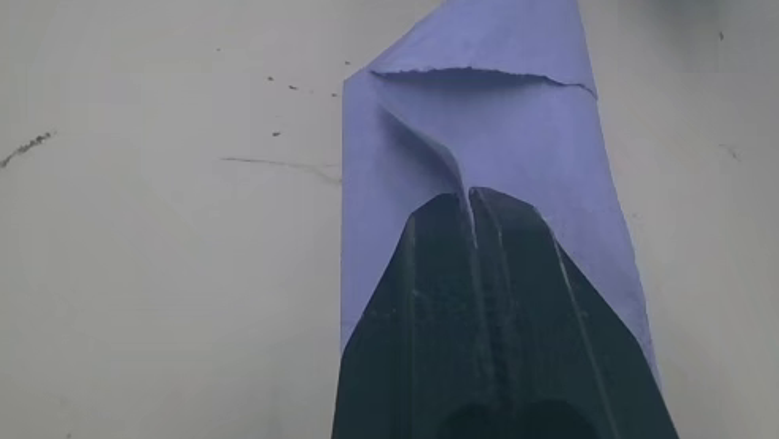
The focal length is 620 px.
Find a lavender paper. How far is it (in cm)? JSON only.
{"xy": [509, 100], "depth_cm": 11.5}
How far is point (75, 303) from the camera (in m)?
0.097
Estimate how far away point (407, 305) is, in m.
0.067
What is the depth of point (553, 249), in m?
0.075
